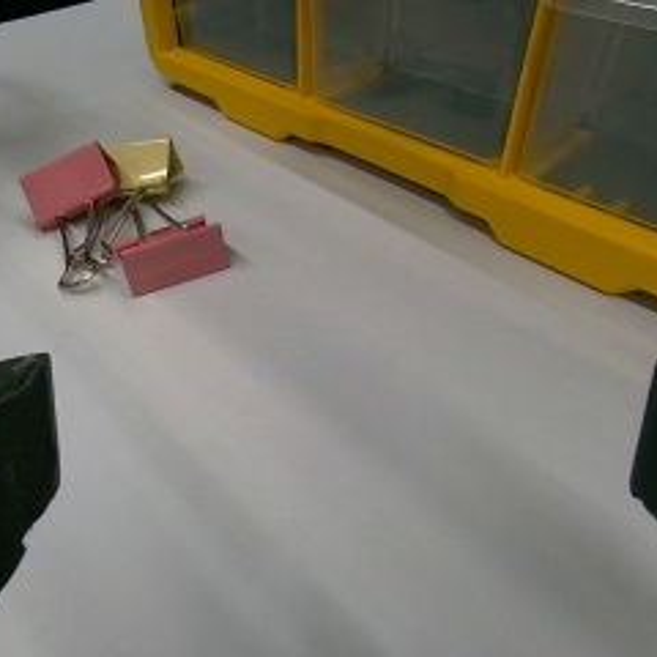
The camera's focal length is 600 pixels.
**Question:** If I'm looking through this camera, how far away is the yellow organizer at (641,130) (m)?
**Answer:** 0.202 metres

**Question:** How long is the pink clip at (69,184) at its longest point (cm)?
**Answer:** 4.0 centimetres

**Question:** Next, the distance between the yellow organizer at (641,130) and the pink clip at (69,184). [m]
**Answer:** 0.231 metres

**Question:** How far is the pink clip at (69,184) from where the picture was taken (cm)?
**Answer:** 27.1 centimetres

